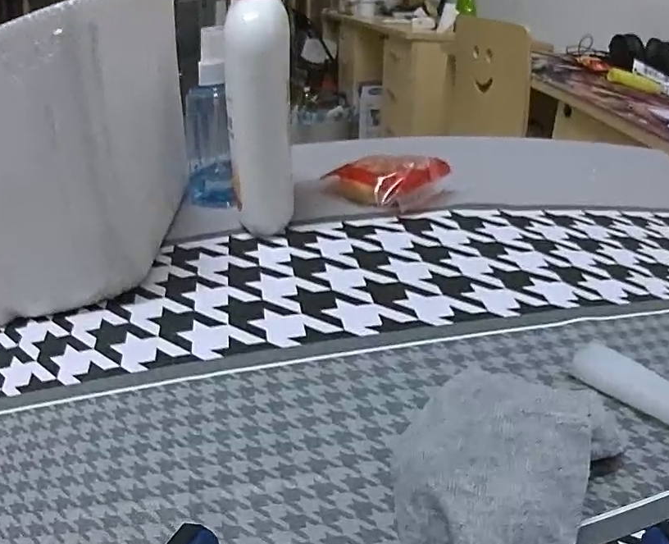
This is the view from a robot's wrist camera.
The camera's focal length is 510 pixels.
1. Camera distance of the houndstooth-covered worktop at pixel (342, 276)? No need to be exact.
0.27 m.
2. Camera distance of the spot at (302, 152)? No need to be exact.
The spot at (302, 152) sits about 0.45 m away.
